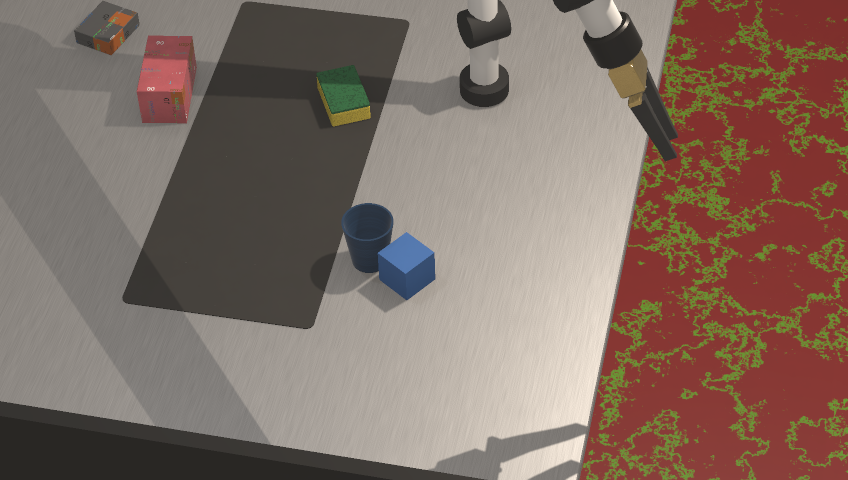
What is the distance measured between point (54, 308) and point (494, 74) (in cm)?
77.2

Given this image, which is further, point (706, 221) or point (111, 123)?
point (706, 221)

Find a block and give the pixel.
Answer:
[406, 266]

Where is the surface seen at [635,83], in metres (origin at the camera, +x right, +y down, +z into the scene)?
(0.261, -0.193, 2.498)

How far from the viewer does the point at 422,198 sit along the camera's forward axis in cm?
304.2

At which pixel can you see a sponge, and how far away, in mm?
(343, 95), 3150 mm

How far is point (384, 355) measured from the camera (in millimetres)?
2835

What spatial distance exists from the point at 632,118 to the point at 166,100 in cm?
72.4

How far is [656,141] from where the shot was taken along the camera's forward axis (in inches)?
100.60

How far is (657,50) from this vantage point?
3254 millimetres

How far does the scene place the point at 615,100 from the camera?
10.422ft

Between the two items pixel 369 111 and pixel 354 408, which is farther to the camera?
pixel 369 111

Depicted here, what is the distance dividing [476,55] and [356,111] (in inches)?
8.09

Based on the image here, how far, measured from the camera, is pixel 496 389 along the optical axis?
9.148 ft

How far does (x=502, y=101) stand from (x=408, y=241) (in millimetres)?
379

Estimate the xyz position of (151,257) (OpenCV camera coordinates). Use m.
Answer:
(-0.401, 0.026, 2.971)

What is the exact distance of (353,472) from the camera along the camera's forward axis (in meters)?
2.195

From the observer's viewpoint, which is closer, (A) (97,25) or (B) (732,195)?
(A) (97,25)

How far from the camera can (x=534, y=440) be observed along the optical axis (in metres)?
2.727
